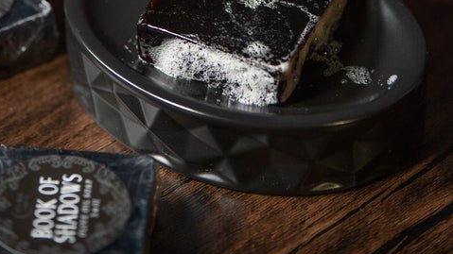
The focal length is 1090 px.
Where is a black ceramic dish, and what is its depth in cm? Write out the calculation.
Location: (247, 134)
Edge pixels: (68, 32), (420, 126)
Size in the image = √((420 − 68)² + (126 − 32)²) = 364 px
Actual size ≈ 12.8 cm
Depth = focal length × actual size / size in the image = 1090 × 12.8 / 364 = 38.3 cm
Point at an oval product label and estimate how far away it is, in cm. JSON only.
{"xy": [56, 208], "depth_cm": 35.3}
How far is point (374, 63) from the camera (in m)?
0.395
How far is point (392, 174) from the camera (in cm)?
39.1
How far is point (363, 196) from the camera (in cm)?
38.4
